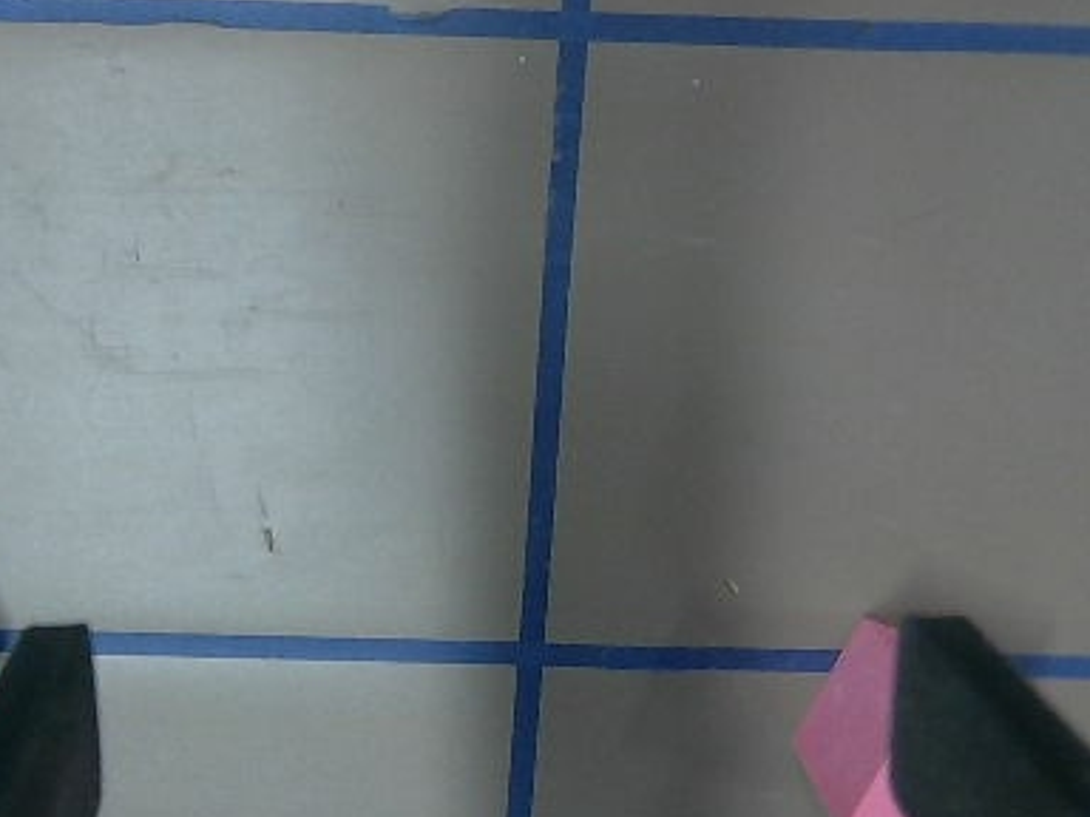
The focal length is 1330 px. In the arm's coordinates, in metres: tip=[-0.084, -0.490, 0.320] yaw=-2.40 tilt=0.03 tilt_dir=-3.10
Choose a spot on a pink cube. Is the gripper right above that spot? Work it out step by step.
Pink cube: pixel (844, 738)
Where the gripper would land: (428, 231)
Error right in the picture ≈ 0.152 m
Error up in the picture ≈ -0.189 m
Picture right, in the arm's axes = (cos(yaw), sin(yaw)) = (cos(-2.40), sin(-2.40)) = (-0.737, -0.675)
Picture up, in the arm's axes = (-sin(yaw), cos(yaw)) = (0.675, -0.737)
Move = error right · picture right + error up · picture up = 0.152 · (-0.737, -0.675) + (-0.189) · (0.675, -0.737) = (-0.240, 0.037) m
Goal = tip + move = (-0.084, -0.490) + (-0.240, 0.037) = (-0.324, -0.453) m
Length of the move = √((-0.240)² + 0.037²) = 0.243 m
Lined up (within 0.02 m)? 0.243 ≥ 0.02, so no
